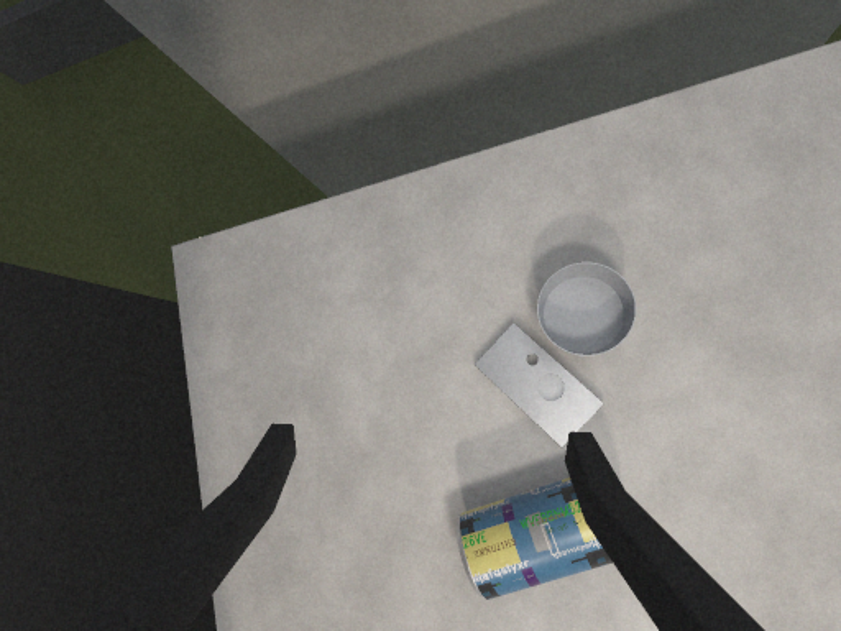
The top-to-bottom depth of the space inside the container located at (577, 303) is 1.3 inches.
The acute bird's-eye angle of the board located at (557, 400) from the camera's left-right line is 44°.
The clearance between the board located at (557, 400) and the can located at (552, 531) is 1.0 inches.
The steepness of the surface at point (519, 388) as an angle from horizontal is 0°.
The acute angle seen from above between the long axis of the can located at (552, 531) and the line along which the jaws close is 22°.
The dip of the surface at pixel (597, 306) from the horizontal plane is 0°.
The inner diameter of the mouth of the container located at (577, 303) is 2.9 inches.
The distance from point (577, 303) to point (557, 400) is 3.4 inches.
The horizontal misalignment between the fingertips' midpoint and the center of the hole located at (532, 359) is 1.8 inches.
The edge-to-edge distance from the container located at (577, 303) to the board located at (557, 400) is 0.4 inches.
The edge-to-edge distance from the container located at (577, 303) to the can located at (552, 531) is 3.5 inches.
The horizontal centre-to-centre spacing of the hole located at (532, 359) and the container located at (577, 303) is 2.3 inches.
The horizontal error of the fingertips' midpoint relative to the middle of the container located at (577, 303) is 4.0 inches.
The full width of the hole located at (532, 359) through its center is 0.4 inches.
